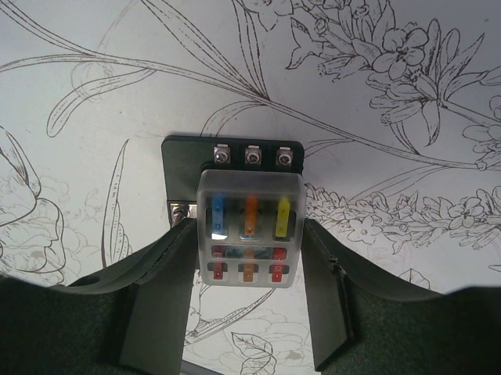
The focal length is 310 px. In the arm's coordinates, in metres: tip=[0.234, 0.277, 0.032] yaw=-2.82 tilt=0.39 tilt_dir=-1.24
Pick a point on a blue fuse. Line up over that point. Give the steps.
Blue fuse: at (218, 202)
Going straight down, the gripper lands at: (241, 226)
Gap right in the image ≈ -0.010 m
Gap up in the image ≈ 0.016 m
Image right, in the arm's axes = (cos(yaw), sin(yaw)) = (cos(-2.82), sin(-2.82)) = (-0.949, -0.316)
Image up, in the arm's axes = (-sin(yaw), cos(yaw)) = (0.316, -0.949)
Move = gap right × image right + gap up × image up = -0.010 × (-0.949, -0.316) + 0.016 × (0.316, -0.949) = (0.015, -0.012) m
New position = tip + move = (0.234, 0.277) + (0.015, -0.012) = (0.249, 0.265) m
Length of the move = √(0.015² + (-0.012)²) = 0.019 m
Lined up before moving (within 0.02 m)? 0.019 < 0.02, so yes
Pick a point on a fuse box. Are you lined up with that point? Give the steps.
Fuse box: at (249, 210)
Going straight down, the gripper lands at: (241, 226)
Gap right in the image ≈ 0.004 m
Gap up in the image ≈ 0.011 m
Image right, in the arm's axes = (cos(yaw), sin(yaw)) = (cos(-2.82), sin(-2.82)) = (-0.949, -0.316)
Image up, in the arm's axes = (-sin(yaw), cos(yaw)) = (0.316, -0.949)
Move = gap right × image right + gap up × image up = 0.004 × (-0.949, -0.316) + 0.011 × (0.316, -0.949) = (0.000, -0.012) m
New position = tip + move = (0.234, 0.277) + (0.000, -0.012) = (0.234, 0.265) m
Length of the move = √(0.000² + (-0.012)²) = 0.012 m
Lined up (within 0.02 m)? 0.012 < 0.02, so yes
